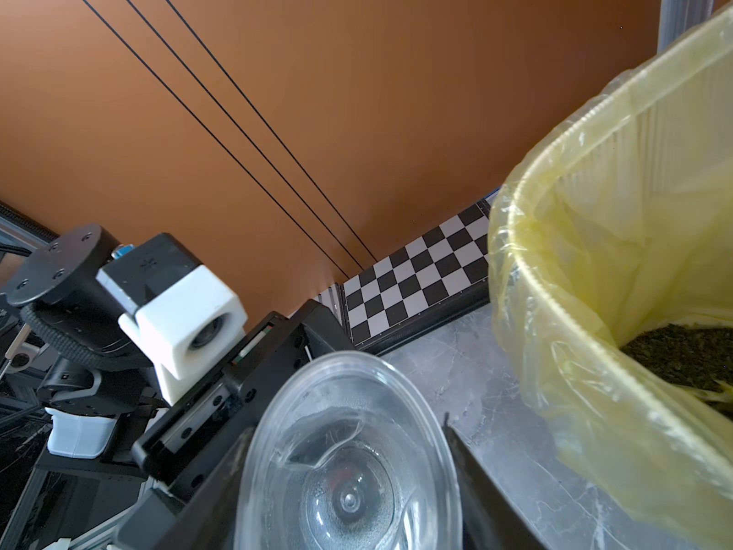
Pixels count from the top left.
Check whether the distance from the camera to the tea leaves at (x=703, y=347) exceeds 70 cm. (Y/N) N
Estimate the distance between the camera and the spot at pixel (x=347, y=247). 64.1 cm
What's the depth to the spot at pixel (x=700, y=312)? 33.4 cm
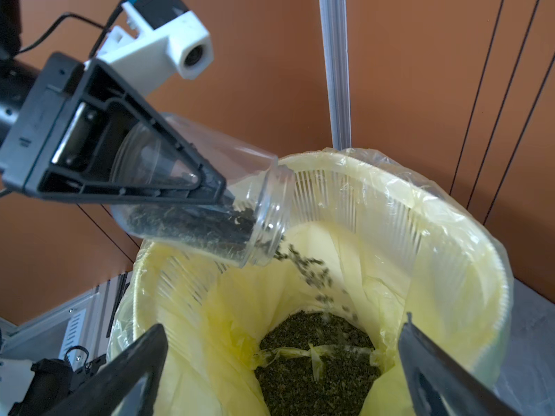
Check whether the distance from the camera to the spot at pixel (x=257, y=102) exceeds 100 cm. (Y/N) N
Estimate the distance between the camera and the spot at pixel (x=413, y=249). 22.3 cm
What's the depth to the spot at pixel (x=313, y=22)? 55.2 cm
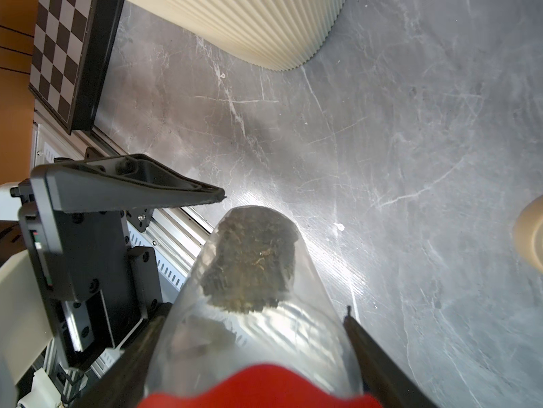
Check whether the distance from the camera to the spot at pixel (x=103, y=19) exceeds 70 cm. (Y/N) N
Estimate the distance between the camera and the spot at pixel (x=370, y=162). 27.3 cm
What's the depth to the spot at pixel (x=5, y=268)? 10.5 cm
